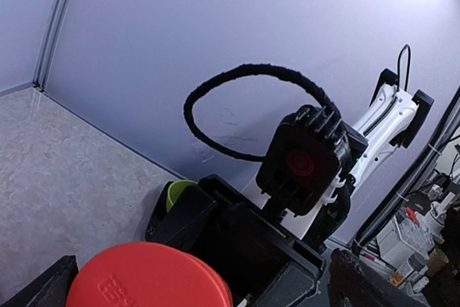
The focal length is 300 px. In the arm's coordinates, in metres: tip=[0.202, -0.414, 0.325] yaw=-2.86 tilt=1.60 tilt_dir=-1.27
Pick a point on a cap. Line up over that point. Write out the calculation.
Cap: at (146, 287)
Spot straight below the gripper: below the image
Error right in the image: about -0.021 m
Error up in the image: about -0.015 m (as if seen from straight overhead; perspective puts the point's pixel above the landing spot)
Image right, in the arm's axes = (cos(yaw), sin(yaw)) = (cos(-2.86), sin(-2.86)) = (-0.961, -0.278)
Image up, in the arm's axes = (-sin(yaw), cos(yaw)) = (0.278, -0.961)
Move = error right * image right + error up * image up = -0.021 * (-0.961, -0.278) + (-0.015) * (0.278, -0.961) = (0.016, 0.020) m
New position = tip + move = (0.202, -0.414) + (0.016, 0.020) = (0.218, -0.394) m
Distance to move = sqrt(0.016^2 + 0.020^2) = 0.026 m
Lined up before the move (within 0.02 m)? 0.026 >= 0.02, so no
